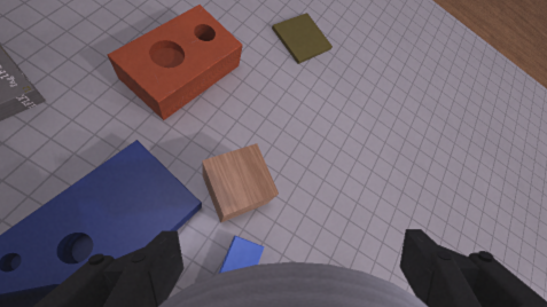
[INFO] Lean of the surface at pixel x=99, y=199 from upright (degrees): 90
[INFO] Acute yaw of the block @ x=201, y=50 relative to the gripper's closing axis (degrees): 49
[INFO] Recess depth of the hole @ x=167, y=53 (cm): 0.9
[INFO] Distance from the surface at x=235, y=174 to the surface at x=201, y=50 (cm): 11.2
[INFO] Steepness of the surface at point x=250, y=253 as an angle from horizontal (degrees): 0
